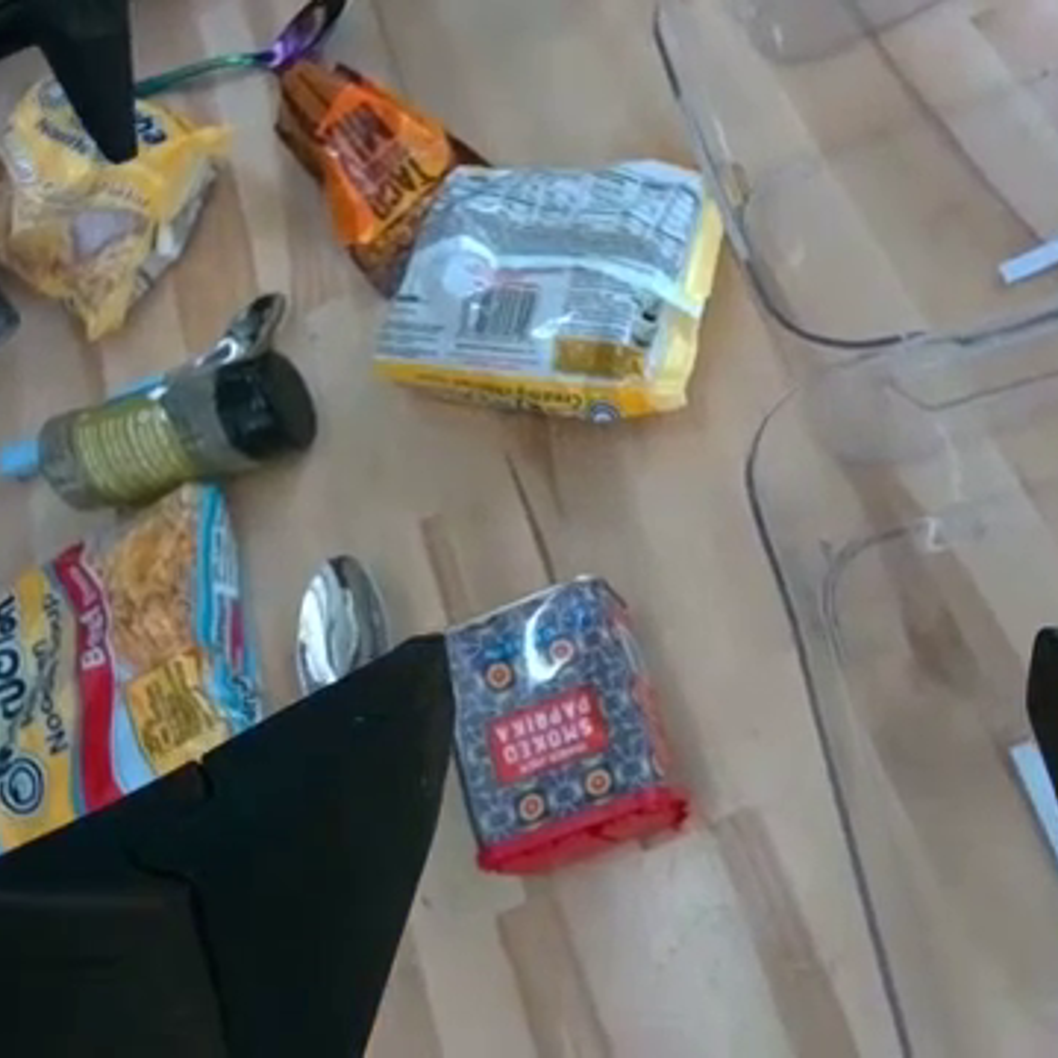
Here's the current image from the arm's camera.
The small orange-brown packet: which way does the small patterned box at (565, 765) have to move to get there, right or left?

Left.

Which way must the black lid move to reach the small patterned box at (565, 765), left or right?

Right.

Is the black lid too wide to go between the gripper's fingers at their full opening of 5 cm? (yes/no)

No.

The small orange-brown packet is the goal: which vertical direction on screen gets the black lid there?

Up.

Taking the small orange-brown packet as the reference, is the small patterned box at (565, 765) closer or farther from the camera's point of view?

Closer.

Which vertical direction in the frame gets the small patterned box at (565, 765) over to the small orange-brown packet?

Up.

